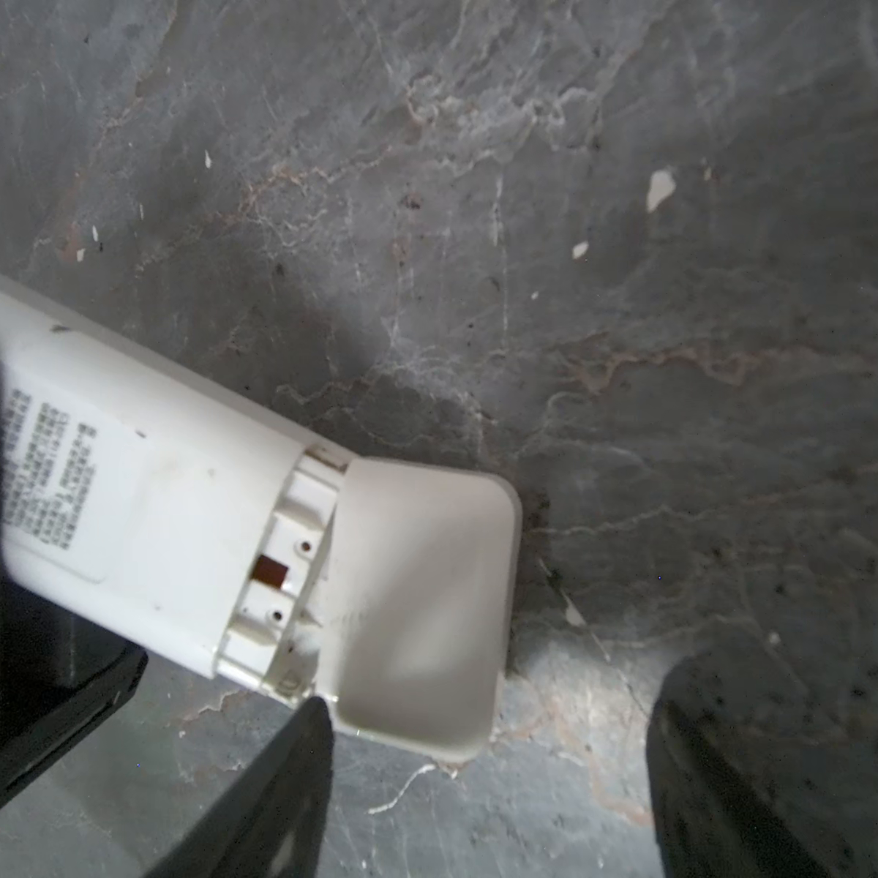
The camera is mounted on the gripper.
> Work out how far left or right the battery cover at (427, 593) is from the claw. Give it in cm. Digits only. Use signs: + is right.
-1.2
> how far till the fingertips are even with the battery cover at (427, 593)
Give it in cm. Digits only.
1.2
